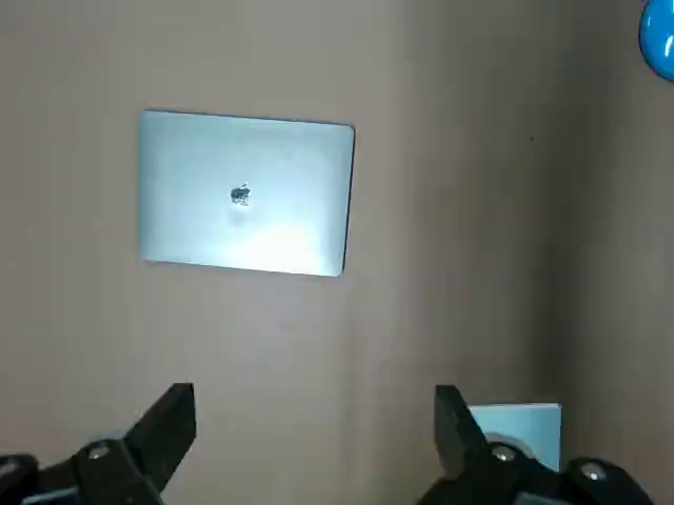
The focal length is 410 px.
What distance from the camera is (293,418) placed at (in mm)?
634

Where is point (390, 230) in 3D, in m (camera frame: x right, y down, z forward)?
(0.073, -0.039, 0.586)

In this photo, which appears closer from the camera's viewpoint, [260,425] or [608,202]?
[608,202]

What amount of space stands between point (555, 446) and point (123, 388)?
672 millimetres

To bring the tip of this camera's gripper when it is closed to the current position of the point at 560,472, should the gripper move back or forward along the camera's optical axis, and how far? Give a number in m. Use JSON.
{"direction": "back", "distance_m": 0.057}

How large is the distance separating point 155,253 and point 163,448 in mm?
533

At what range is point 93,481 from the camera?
0.084 meters

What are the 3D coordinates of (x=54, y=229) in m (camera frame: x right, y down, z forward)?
(-0.422, -0.042, 0.600)

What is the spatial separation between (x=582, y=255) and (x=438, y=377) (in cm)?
27.4

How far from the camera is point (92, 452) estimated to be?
9.6cm

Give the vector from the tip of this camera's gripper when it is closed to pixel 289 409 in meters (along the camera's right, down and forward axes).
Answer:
(-0.069, 0.184, 0.476)

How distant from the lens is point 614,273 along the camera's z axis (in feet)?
1.924

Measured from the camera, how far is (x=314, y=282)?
60.0 centimetres

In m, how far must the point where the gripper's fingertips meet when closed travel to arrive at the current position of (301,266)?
0.444

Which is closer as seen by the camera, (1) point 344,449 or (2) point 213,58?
(2) point 213,58

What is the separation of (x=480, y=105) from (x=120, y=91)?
0.501m

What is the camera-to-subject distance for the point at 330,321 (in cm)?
60.8

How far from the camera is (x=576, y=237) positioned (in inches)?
22.85

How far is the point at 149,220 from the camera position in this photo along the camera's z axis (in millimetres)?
592

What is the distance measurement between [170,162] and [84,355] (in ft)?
1.079

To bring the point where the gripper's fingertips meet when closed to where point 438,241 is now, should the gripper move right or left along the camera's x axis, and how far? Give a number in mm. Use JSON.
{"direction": "right", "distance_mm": 151}

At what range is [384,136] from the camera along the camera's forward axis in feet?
1.857

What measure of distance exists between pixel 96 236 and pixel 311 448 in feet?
1.510

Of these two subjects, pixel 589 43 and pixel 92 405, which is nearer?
pixel 589 43

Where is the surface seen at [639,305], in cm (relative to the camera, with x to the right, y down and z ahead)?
(44.1, 6.9, 59.2)
